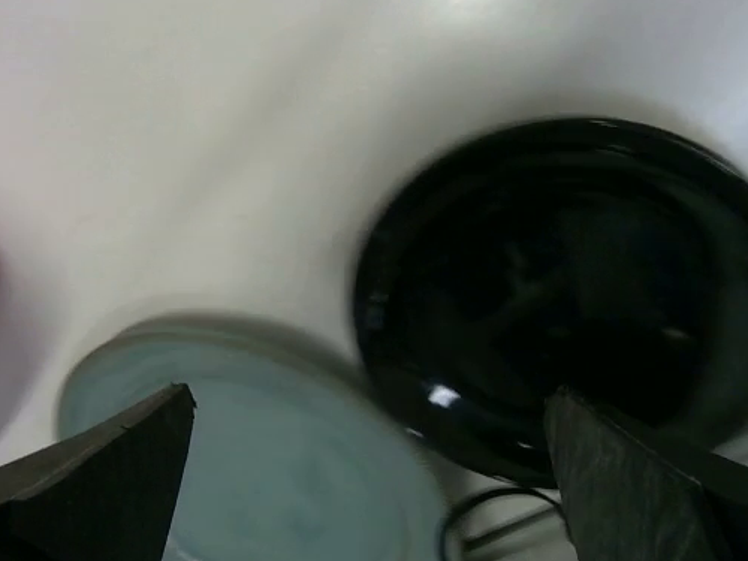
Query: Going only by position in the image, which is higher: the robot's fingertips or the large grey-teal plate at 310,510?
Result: The robot's fingertips.
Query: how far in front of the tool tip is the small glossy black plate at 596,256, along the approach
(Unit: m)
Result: 0.057 m.
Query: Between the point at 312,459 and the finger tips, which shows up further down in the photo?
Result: The point at 312,459.
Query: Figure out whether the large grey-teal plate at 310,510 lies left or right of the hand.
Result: Left.
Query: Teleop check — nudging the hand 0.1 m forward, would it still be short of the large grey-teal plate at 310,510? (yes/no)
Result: No.
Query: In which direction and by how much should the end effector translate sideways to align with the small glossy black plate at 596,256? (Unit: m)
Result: 0.074 m right.
